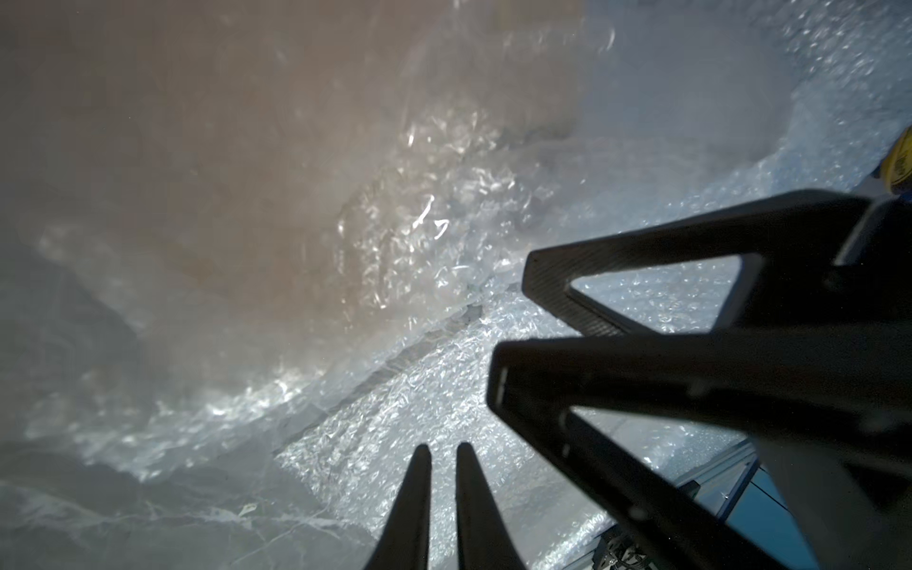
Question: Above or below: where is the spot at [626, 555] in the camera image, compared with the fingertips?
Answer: In the camera image, the spot at [626, 555] is below the fingertips.

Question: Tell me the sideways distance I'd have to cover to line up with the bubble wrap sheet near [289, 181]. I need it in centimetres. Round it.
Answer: Roughly 5 cm left for the bubble wrap sheet near [289, 181].

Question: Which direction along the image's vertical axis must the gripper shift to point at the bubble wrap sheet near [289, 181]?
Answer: Head up to aim at the bubble wrap sheet near [289, 181].

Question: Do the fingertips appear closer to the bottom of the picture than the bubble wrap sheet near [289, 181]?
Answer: Yes.

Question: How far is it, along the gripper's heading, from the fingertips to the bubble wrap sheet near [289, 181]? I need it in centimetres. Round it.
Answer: About 5 cm, forward only.

